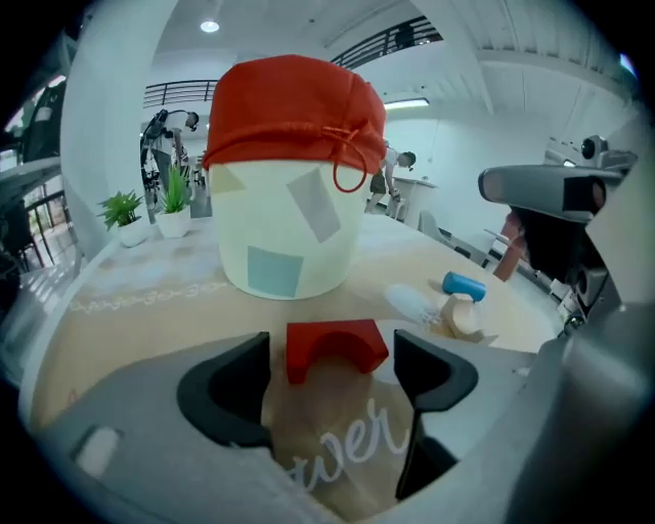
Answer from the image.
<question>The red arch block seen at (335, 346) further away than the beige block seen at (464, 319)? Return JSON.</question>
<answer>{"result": false}</answer>
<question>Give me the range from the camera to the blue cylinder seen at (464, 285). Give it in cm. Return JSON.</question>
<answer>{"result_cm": 17.7}</answer>
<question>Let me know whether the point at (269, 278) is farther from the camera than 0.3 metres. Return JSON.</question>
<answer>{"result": false}</answer>
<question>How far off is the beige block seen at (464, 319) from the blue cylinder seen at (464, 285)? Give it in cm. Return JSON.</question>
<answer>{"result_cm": 6.1}</answer>
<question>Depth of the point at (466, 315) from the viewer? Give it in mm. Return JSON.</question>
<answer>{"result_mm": 142}</answer>
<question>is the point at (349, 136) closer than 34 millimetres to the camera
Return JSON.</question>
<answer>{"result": false}</answer>
